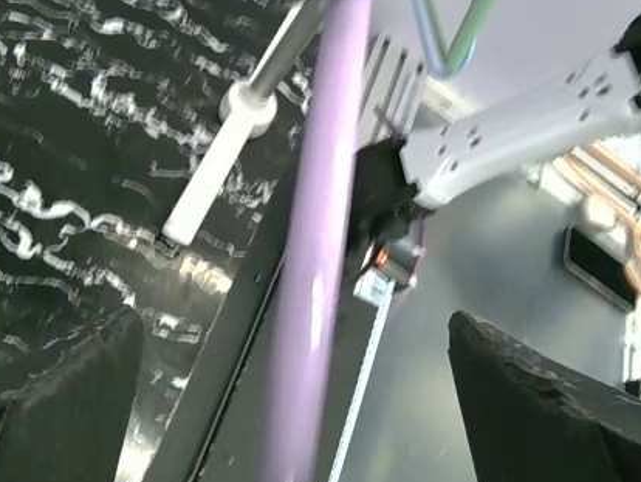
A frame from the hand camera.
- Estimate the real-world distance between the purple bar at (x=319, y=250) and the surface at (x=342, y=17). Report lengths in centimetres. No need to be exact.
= 7
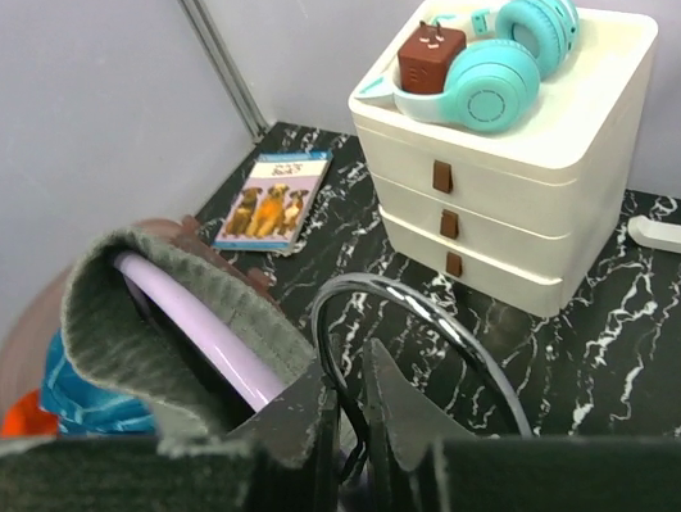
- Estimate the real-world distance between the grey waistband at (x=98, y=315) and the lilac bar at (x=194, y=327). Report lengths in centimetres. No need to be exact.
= 8
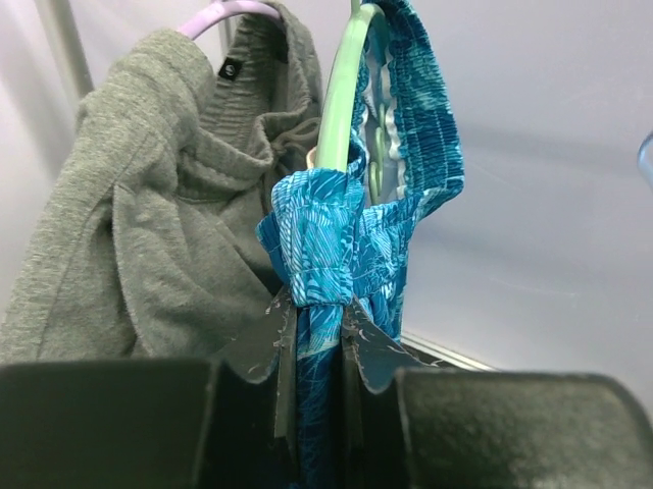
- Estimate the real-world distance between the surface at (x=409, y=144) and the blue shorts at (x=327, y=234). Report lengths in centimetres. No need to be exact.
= 11
